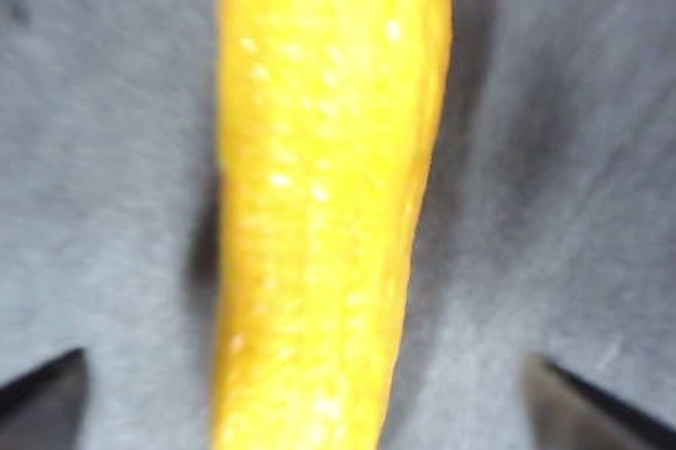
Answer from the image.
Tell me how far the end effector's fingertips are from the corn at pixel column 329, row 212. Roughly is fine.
approx. 3 centimeters
